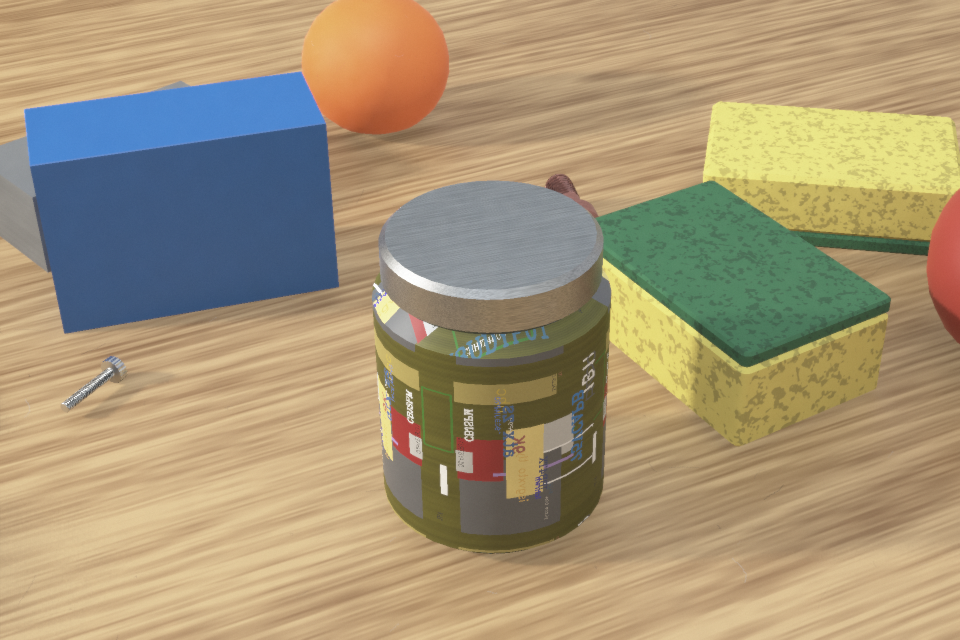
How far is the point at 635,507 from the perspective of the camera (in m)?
0.490

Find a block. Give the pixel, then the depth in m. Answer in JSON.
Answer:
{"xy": [183, 199], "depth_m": 0.560}

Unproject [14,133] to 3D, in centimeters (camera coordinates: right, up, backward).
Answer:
(-22.0, 8.8, -71.6)

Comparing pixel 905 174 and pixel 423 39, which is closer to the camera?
pixel 905 174

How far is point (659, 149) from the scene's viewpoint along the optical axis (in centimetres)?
69.4

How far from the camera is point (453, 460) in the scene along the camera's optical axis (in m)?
0.447

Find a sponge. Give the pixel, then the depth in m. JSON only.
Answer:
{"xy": [838, 172], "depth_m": 0.608}

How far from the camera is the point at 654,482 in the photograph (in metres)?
0.500

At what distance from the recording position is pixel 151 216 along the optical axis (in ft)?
1.839

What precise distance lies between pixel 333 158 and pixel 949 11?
1.176 ft

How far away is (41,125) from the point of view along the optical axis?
22.11 inches

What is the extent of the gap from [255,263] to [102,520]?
0.438 ft

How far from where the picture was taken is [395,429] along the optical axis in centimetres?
45.8

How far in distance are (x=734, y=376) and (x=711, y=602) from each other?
0.267ft

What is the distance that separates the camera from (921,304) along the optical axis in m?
0.585

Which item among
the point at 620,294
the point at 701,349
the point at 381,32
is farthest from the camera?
the point at 381,32

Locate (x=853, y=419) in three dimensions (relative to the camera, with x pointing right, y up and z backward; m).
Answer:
(0.130, -0.035, -0.527)

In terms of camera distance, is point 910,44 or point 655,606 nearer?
point 655,606
